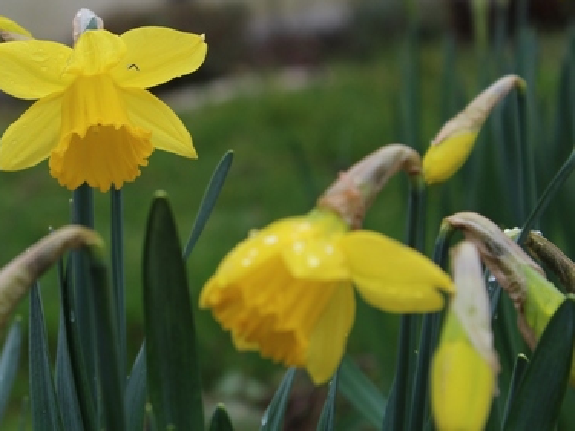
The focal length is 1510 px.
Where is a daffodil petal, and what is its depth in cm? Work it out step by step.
Position in the image: (393, 273)
Opposite edges: (339, 243), (443, 302)
Apparent span = sqrt((443 - 339)^2 + (302 - 243)^2) = 120 px
Real span: about 3.5 cm
Depth = focal length * real span / apparent span = 1510 * 3.5 / 120 = 44.0 cm
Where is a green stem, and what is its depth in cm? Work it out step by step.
Position in the image: (118, 275)
Opposite edges: (112, 186), (123, 378)
Apparent span = sqrt((123 - 112)^2 + (378 - 186)^2) = 192 px
Real span: about 7.5 cm
Depth = focal length * real span / apparent span = 1510 * 7.5 / 192 = 59.0 cm
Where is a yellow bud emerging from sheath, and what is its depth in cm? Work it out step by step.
Position in the image: (463, 132)
Opposite edges: (425, 180), (511, 75)
Apparent span = sqrt((511 - 425)^2 + (180 - 75)^2) = 136 px
Real span: about 4.8 cm
Depth = focal length * real span / apparent span = 1510 * 4.8 / 136 = 53.3 cm
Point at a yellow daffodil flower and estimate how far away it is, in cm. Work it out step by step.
Position in the image: (316, 289)
Opposite edges: (200, 304), (448, 276)
Apparent span = sqrt((448 - 200)^2 + (304 - 276)^2) = 250 px
Real span: about 7.4 cm
Depth = focal length * real span / apparent span = 1510 * 7.4 / 250 = 44.7 cm
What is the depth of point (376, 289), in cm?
44.0
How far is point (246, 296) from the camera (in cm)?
44.7
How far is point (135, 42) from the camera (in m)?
0.54
